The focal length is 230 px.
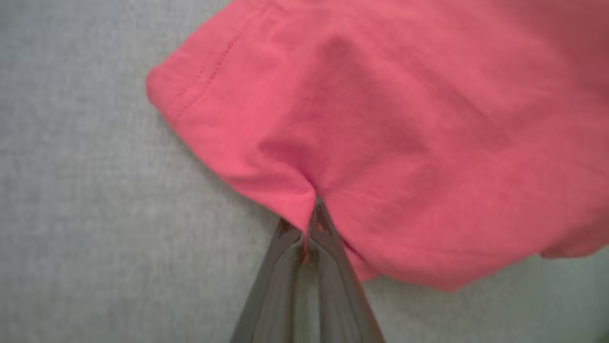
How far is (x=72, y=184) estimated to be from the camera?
8.0cm

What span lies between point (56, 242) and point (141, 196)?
28 mm

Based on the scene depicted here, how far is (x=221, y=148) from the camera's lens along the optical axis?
89 mm

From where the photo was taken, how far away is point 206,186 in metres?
0.096

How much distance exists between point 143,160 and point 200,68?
0.044 metres

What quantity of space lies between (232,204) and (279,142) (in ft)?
0.110

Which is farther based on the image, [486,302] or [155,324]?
[486,302]

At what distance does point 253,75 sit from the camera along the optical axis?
97mm

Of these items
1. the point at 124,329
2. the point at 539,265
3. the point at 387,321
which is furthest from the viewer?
the point at 539,265

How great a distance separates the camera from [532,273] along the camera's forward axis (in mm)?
160

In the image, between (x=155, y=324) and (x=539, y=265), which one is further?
(x=539, y=265)

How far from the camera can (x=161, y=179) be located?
9.1 centimetres

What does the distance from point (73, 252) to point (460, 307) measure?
179 mm

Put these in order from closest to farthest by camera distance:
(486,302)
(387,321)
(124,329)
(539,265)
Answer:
(124,329)
(387,321)
(486,302)
(539,265)

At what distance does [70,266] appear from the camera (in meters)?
0.072

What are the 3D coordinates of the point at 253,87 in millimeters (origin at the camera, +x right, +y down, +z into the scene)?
(-21, -39, 96)

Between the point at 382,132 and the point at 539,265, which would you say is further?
the point at 539,265

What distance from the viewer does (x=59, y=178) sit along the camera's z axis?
0.079 metres

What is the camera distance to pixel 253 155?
8.7 centimetres

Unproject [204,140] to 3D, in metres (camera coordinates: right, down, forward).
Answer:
(-0.038, -0.016, 0.089)

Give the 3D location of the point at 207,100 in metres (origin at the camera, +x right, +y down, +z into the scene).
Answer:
(-0.039, -0.033, 0.093)

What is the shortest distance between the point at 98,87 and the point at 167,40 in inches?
1.66

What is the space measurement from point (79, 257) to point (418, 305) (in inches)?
5.70
